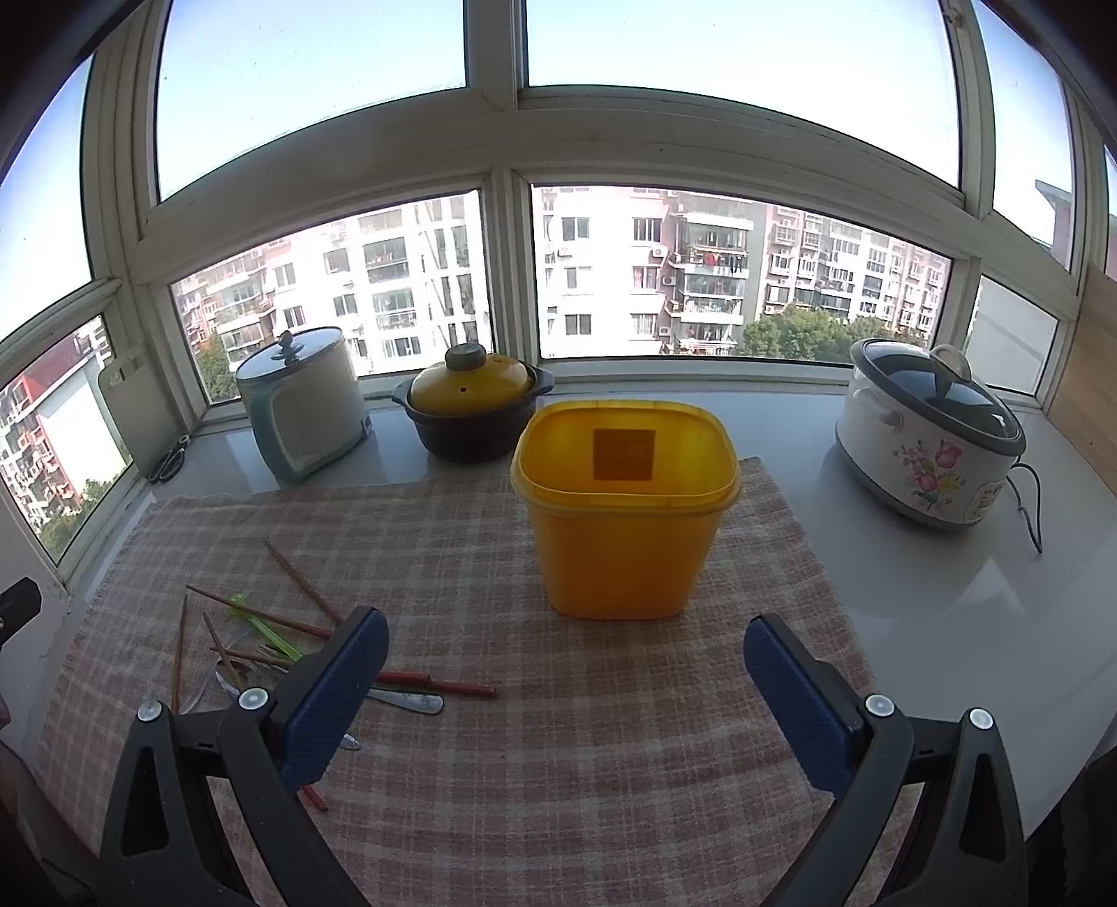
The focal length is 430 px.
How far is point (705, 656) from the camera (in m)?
0.301
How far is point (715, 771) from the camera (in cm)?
22.8
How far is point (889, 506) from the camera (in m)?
0.400
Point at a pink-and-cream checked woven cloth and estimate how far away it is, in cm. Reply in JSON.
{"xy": [630, 769], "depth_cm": 23.7}
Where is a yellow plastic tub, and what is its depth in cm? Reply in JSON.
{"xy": [611, 561], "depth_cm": 27.4}
